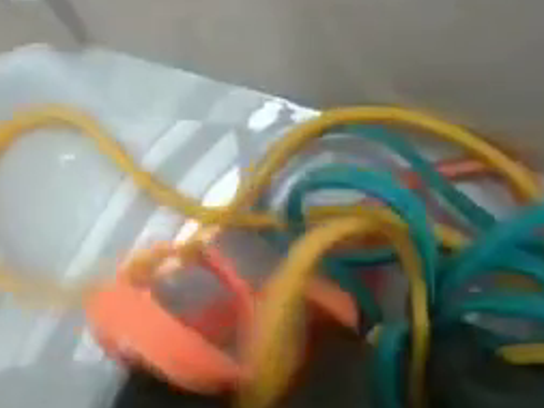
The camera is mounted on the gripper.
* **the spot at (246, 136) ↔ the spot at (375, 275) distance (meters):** 0.032
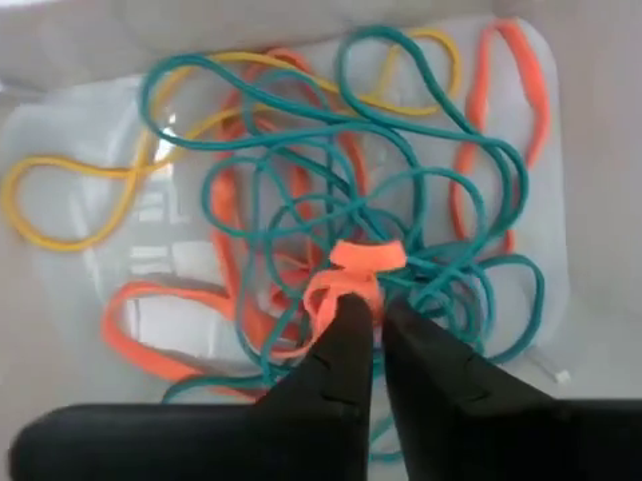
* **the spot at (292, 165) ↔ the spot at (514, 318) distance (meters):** 0.103
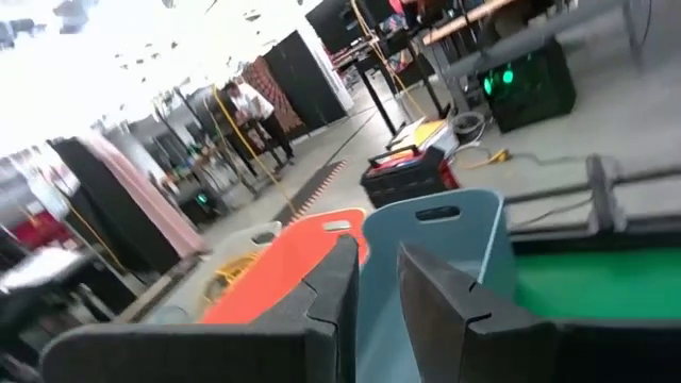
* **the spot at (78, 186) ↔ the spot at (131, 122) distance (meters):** 1.247
